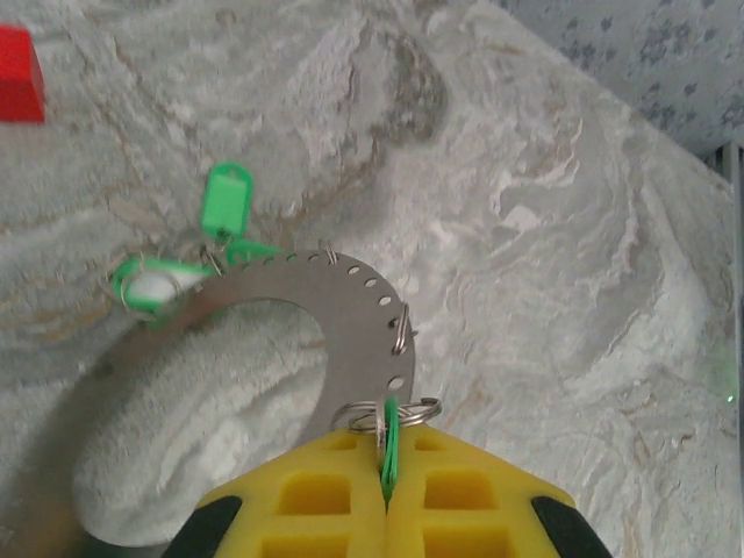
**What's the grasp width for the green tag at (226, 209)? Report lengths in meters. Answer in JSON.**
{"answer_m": 0.023}

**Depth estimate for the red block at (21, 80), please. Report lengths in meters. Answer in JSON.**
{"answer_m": 0.192}

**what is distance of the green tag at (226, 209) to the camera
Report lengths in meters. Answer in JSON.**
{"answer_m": 0.222}

